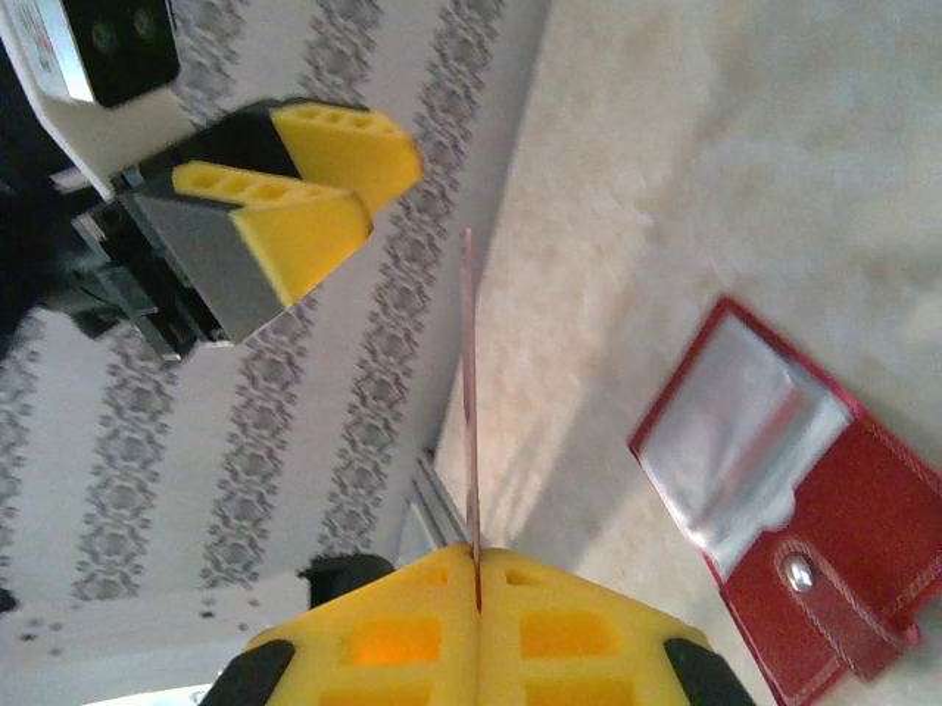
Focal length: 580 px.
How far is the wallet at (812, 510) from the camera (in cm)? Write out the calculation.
Real span ≈ 16.7 cm
Endpoints: (703, 323), (899, 657)
Span in pixels = √((899 − 703)² + (657 − 323)²) = 387 px
Distance from the camera = focal length × real span / span in pixels = 580 × 16.7 / 387 = 25.0 cm
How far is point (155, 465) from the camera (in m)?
0.672
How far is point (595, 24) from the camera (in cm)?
51.0
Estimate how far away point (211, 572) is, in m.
0.717
